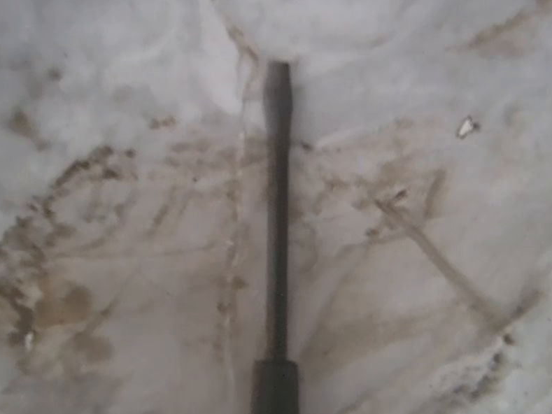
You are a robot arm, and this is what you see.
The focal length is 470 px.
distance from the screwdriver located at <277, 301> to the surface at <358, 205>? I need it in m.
0.023

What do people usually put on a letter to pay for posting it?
A postage stamp

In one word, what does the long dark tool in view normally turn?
Screws

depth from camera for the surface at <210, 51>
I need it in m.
0.091

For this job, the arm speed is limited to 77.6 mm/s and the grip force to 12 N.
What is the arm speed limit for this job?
77.6 mm/s

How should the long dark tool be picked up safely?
Grip it firmly by its thicker end and keep the tip pointed away from people.

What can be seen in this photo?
A dark screwdriver lies on a pale surface with brown stains.

